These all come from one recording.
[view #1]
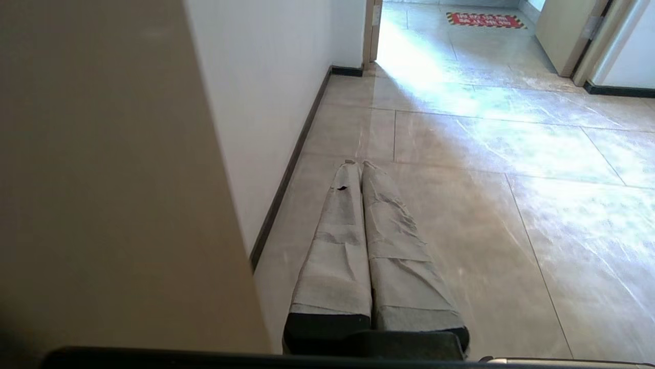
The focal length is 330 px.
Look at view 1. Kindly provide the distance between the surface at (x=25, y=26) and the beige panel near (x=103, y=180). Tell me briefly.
approx 6.4 cm
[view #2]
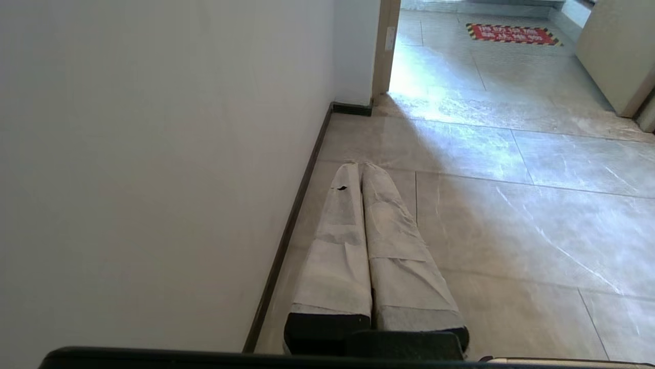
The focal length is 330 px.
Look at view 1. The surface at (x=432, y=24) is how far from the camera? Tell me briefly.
I'd estimate 265.4 cm.
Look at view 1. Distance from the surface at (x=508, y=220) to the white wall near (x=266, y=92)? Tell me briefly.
They're about 82.1 cm apart.
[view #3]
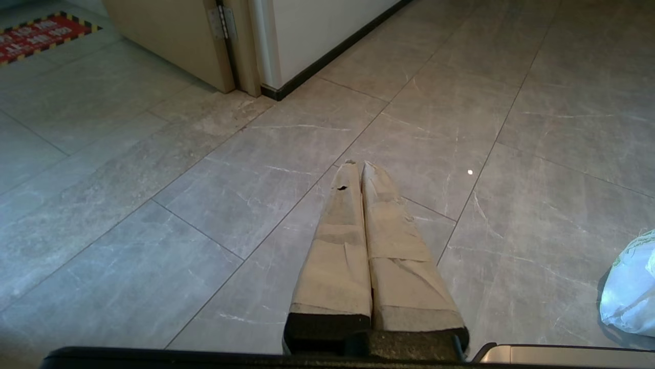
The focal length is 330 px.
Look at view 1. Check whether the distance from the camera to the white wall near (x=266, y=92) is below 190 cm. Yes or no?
yes
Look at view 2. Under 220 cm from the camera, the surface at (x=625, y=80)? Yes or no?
yes
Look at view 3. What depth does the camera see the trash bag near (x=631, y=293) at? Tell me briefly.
Looks like 67.5 cm.
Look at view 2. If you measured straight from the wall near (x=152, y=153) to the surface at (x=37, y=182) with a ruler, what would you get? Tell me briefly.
Just about 12.0 cm.
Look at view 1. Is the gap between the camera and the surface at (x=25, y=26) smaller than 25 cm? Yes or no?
yes
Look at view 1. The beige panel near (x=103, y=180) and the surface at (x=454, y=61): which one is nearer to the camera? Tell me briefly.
It's the beige panel near (x=103, y=180).
